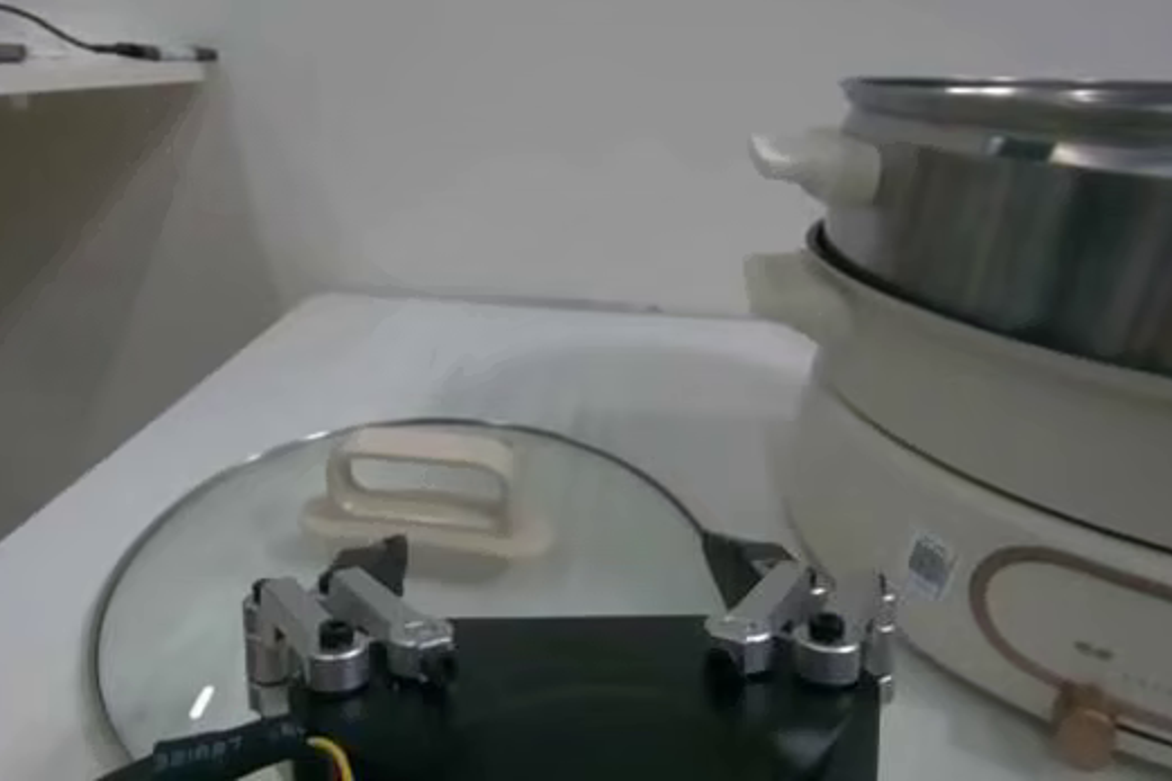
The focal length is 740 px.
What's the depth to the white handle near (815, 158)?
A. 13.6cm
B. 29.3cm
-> B
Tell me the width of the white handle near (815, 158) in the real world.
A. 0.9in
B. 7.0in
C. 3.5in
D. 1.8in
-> D
